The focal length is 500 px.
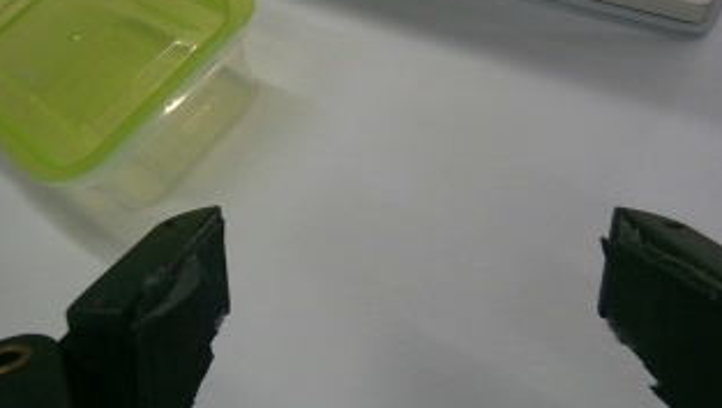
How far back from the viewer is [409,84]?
0.768ft

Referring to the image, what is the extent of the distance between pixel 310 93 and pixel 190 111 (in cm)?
6.4

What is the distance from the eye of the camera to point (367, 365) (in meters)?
0.18

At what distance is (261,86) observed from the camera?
254 millimetres

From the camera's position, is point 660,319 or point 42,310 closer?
point 660,319

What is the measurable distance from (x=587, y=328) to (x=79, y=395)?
0.505ft

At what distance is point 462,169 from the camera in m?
0.21

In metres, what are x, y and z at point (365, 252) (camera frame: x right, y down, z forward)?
(0.002, 0.019, 0.200)

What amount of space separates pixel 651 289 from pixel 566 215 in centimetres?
11.4

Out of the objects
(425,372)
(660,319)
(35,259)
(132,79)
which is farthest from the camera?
(35,259)

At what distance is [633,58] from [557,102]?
0.04 meters

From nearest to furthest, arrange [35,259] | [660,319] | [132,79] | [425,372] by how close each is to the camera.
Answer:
[660,319], [425,372], [132,79], [35,259]

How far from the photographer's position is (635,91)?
0.21 meters

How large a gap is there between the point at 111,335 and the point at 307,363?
127 mm

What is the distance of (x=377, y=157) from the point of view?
0.719ft

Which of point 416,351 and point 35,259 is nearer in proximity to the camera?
point 416,351

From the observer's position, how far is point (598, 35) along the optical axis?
0.731 ft

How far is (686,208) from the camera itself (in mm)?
179

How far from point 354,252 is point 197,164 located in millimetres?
93

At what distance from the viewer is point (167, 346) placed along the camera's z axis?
7.3 cm

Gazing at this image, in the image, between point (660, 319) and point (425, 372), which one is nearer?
point (660, 319)

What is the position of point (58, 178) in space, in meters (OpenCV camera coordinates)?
(-0.110, -0.009, 0.184)

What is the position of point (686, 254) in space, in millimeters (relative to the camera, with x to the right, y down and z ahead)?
(50, 8, 75)
